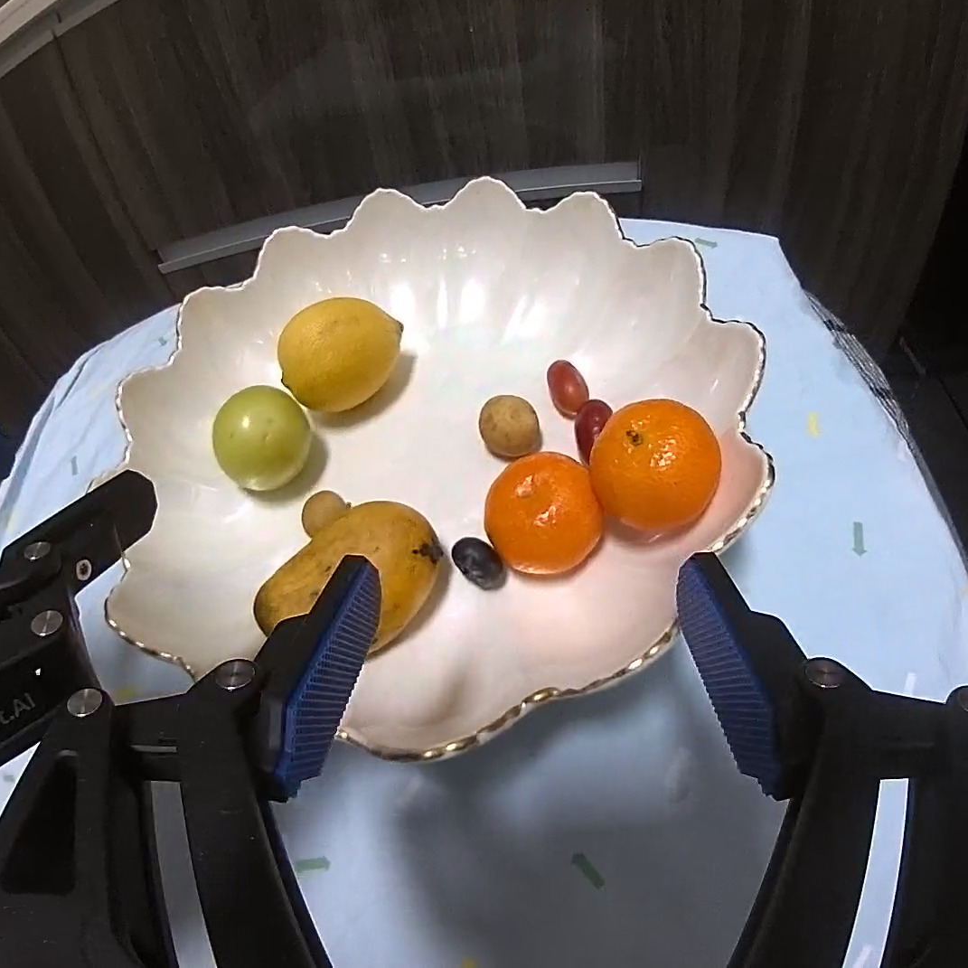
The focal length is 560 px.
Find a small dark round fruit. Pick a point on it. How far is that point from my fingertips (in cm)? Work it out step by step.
Where the fingertips would meet: at (533, 569), depth ≈ 12.9 cm
Small dark round fruit: at (482, 566), depth ≈ 20.3 cm
Forward = object depth - fingertip depth = 20.3 - 12.9 = 7.4 cm
Right of the fingertips ≈ -1.8 cm
Down from the fingertips ≈ 2.0 cm
Distance = √(forward² + right² + down²) = √(7.4² + (-1.8)² + 2.0²) = 7.9 cm
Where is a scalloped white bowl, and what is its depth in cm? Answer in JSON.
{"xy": [497, 288], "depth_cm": 29.7}
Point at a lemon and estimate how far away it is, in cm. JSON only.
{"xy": [341, 345], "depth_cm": 24.2}
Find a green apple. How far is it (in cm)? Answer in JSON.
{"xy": [260, 427], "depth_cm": 22.7}
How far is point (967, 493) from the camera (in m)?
0.56
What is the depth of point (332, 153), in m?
0.50
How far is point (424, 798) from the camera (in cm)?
16.6
